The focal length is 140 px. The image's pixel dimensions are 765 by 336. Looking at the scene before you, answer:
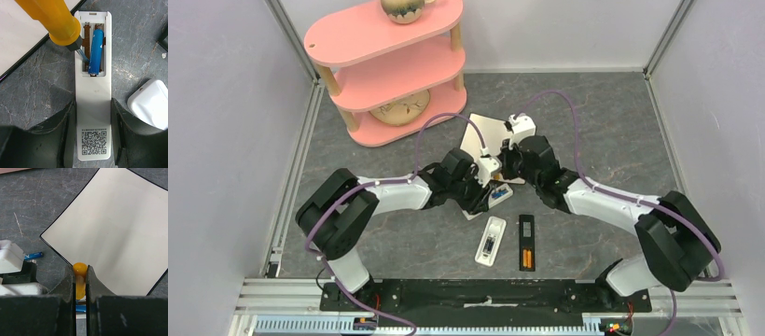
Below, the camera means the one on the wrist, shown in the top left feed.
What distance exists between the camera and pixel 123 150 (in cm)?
7.4

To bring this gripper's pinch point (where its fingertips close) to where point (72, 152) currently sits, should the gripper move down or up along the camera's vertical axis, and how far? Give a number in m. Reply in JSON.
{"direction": "down", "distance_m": 0.034}

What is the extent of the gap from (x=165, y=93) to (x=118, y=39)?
0.08m

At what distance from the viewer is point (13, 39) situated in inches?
5.15

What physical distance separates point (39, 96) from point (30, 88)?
12mm

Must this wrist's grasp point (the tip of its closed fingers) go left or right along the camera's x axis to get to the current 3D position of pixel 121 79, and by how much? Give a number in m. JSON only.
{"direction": "right", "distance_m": 0.033}

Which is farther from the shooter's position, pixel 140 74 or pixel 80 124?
pixel 140 74

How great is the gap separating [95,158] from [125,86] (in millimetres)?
85

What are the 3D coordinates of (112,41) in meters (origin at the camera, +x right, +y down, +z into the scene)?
(0.032, -0.048, 0.151)

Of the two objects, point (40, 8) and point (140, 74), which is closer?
point (40, 8)

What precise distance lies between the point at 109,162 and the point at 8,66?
157 millimetres

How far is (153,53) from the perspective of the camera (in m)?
0.16

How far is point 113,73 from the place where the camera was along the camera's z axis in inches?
6.12

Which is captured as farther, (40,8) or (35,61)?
(35,61)

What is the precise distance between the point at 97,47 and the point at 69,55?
0.115 feet

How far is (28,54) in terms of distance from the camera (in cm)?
13.3

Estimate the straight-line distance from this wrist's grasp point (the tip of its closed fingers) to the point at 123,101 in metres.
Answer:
0.04

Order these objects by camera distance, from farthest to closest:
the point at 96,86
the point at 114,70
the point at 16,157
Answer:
1. the point at 114,70
2. the point at 96,86
3. the point at 16,157

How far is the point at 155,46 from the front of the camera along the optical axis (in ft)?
0.52

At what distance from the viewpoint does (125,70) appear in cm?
15.7

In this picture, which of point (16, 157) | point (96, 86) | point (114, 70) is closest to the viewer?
point (16, 157)

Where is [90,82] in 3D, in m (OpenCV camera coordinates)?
(0.006, -0.001, 0.130)

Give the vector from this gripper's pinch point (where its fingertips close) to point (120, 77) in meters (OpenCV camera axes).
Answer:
(0.031, -0.027, 0.008)

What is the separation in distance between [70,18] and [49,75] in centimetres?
8.6

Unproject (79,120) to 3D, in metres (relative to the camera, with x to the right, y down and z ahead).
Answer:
(-0.004, 0.036, 0.135)

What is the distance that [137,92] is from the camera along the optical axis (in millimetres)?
152

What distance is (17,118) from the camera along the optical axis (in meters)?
0.15
